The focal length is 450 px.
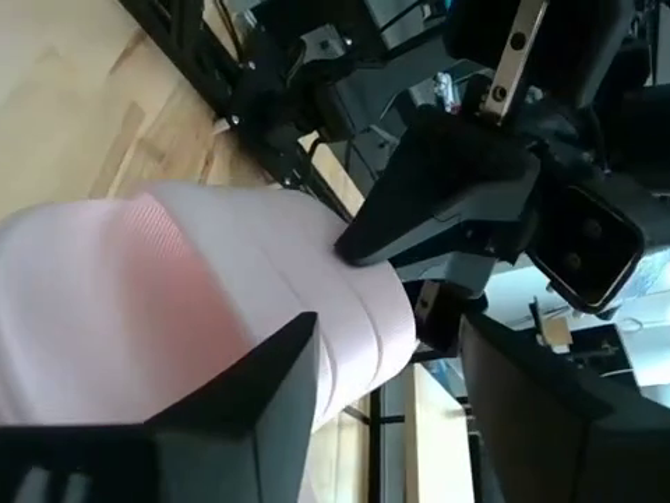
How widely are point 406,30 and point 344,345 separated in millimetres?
492

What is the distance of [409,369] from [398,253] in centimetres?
32.6

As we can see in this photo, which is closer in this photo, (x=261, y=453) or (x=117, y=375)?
(x=261, y=453)

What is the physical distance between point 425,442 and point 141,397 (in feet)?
1.278

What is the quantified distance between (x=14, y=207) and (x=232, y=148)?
10.70 inches

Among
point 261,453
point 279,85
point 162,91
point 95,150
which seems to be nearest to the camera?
point 261,453

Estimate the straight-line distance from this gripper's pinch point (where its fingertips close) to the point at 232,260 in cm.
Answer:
5.9

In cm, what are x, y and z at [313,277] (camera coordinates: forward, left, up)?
(15.5, 0.7, -0.9)

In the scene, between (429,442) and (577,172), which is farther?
(429,442)

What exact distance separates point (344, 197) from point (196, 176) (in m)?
0.388

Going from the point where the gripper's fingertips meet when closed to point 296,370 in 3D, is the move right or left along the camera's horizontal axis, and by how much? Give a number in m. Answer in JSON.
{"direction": "left", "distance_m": 0.022}

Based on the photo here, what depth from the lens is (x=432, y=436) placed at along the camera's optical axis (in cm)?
48.2

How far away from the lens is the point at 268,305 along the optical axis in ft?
0.456

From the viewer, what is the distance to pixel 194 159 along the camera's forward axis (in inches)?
18.61

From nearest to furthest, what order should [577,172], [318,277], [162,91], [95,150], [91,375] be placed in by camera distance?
[91,375]
[318,277]
[577,172]
[95,150]
[162,91]

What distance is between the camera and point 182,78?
0.485 meters

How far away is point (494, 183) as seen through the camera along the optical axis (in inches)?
6.94

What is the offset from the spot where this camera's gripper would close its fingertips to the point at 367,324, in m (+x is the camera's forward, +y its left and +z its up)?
(0.048, 0.004, -0.007)

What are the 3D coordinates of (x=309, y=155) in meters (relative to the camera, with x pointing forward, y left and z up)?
(0.633, 0.035, 0.134)

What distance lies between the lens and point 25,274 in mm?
121

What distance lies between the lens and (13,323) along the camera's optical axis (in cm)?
11.4

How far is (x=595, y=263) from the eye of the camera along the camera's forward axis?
0.647 ft

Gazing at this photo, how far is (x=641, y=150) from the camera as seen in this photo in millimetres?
234

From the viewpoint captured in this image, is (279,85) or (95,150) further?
(279,85)

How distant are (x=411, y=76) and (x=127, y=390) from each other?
1.518 feet

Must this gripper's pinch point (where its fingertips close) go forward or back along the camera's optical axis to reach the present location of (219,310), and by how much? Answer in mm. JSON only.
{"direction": "forward", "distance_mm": 25}

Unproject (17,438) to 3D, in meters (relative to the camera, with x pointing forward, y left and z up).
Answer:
(0.035, 0.024, -0.014)
